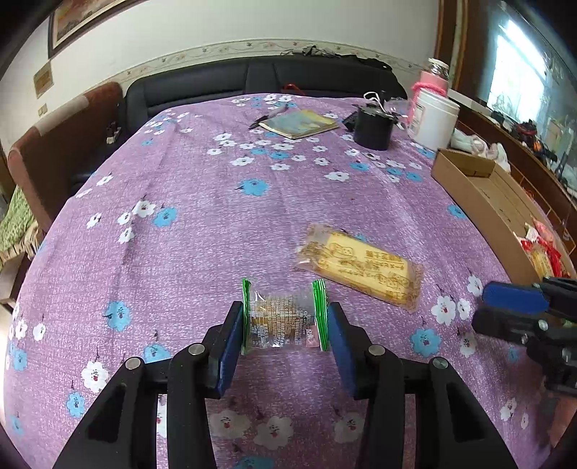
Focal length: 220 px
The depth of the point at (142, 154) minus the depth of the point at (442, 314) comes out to 137 millimeters.
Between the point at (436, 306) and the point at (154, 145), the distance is 404 millimeters.
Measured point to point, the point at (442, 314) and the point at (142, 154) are 402 millimeters apart.
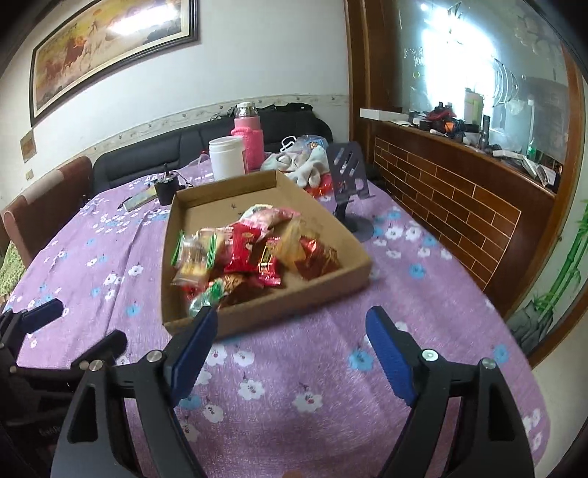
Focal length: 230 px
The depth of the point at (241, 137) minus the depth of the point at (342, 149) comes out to 194 millimeters.
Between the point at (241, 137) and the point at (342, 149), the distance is 295 millimeters.
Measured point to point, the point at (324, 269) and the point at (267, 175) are 271 millimeters apart.
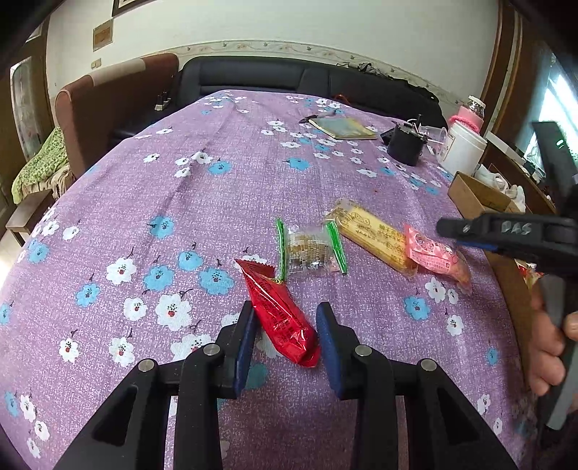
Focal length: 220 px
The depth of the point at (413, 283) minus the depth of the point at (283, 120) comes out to -192 millimeters.
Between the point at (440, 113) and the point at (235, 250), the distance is 1672 millimeters.
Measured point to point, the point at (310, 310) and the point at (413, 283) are 92 millimeters apart.
